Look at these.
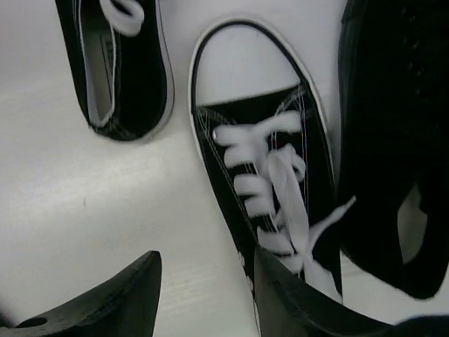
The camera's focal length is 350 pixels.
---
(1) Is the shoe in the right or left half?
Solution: left
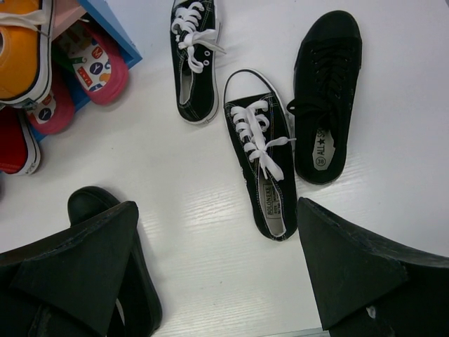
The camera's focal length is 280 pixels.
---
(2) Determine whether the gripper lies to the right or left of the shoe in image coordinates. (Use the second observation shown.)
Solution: left
